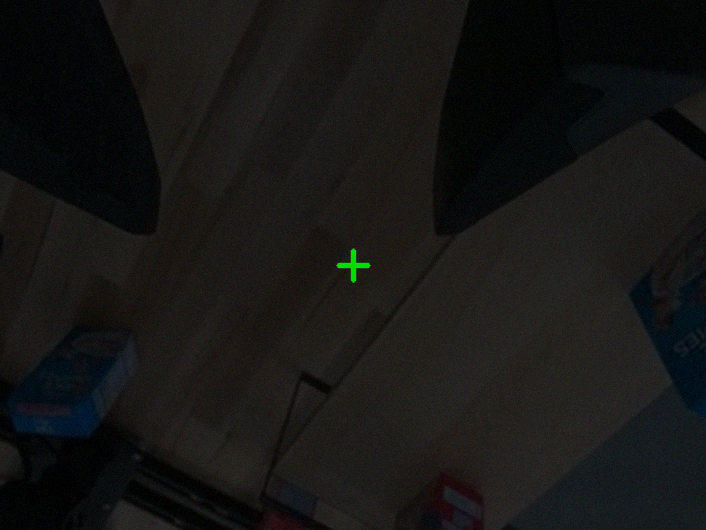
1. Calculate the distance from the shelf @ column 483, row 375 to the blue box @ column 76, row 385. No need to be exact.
39 cm
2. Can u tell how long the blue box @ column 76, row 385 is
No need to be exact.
14 cm
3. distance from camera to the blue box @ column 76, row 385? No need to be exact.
60 cm
